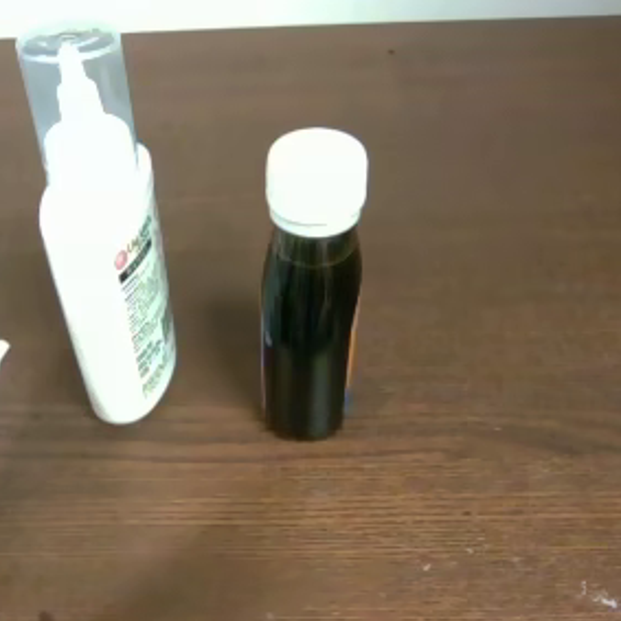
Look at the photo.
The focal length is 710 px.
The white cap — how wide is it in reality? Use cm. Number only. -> 2.9
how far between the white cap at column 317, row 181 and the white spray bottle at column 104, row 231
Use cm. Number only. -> 6.7
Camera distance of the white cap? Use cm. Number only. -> 20.9
